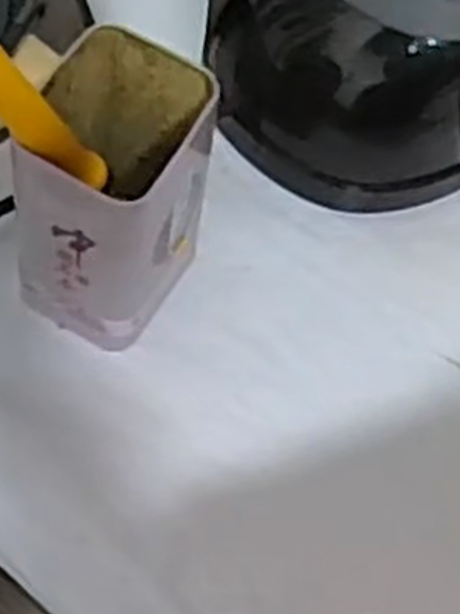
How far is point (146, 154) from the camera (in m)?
0.43
